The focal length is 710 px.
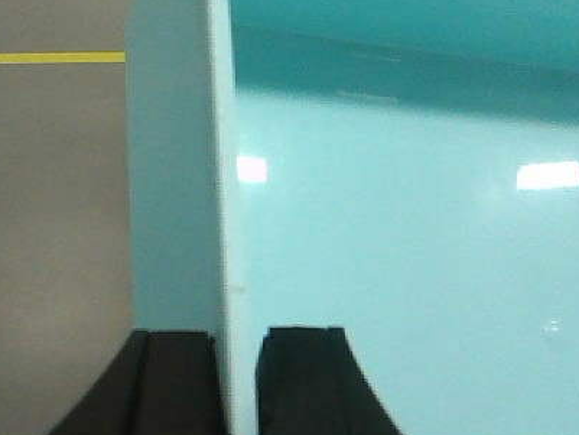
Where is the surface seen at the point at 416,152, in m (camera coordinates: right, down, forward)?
(0.045, -0.023, 0.261)

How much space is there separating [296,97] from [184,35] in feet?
0.374

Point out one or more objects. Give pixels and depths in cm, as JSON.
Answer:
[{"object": "pale turquoise rectangular plastic bin", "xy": [429, 289], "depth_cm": 24.8}]

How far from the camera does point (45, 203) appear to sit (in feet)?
5.363

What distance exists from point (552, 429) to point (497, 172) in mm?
89

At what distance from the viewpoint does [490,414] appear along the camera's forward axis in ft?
0.812

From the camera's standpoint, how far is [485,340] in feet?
0.824

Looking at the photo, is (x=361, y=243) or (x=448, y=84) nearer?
(x=361, y=243)

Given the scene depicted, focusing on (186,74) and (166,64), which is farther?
(166,64)

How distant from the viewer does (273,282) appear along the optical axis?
222mm

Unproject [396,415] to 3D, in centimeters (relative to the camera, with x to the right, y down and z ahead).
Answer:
(3.3, 6.1, 23.4)

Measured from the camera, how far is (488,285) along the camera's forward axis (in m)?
0.256

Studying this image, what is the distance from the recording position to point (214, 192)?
4.54 inches

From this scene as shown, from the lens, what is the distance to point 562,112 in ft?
0.961

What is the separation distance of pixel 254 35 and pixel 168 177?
0.094 m

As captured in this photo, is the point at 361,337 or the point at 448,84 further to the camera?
the point at 448,84

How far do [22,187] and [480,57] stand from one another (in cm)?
147.8

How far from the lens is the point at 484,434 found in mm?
245
